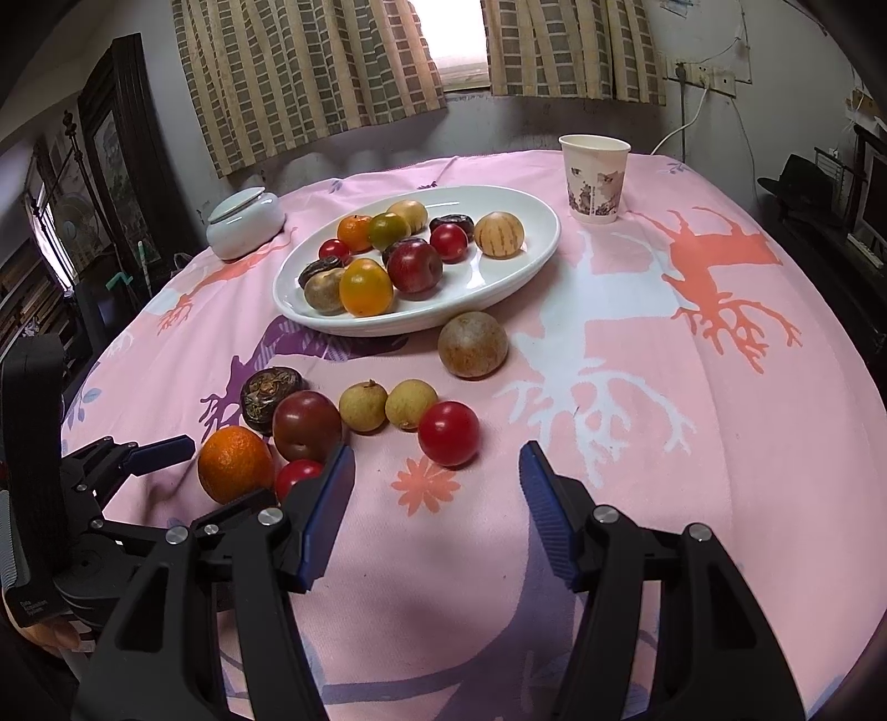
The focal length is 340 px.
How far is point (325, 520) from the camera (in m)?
0.084
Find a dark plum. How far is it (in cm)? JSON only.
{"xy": [306, 424], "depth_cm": 15.9}
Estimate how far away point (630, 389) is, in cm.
16.3
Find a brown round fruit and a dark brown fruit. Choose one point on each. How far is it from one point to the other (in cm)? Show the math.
Brown round fruit: pixel (472, 344), depth ≈ 18.5 cm
Dark brown fruit: pixel (270, 397), depth ≈ 18.6 cm
Difference in the image plane ≈ 12.2 cm
Depth difference = 18.6 - 18.5 = 0.1 cm
Total distance = √(difference in the image plane² + depth difference²) = √(12.2² + 0.1²) = 12.2 cm
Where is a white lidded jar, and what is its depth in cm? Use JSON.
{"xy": [246, 224], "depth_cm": 42.4}
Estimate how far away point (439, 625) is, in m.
0.108
